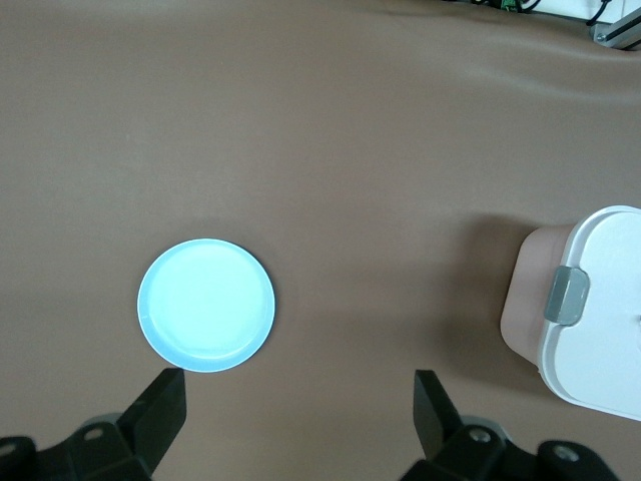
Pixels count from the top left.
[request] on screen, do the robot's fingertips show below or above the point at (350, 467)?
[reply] Above.
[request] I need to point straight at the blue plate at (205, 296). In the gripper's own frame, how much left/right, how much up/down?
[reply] 16 cm left and 4 cm down.
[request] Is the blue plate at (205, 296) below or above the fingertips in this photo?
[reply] Above.
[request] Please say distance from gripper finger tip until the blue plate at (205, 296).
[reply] Around 41 cm.
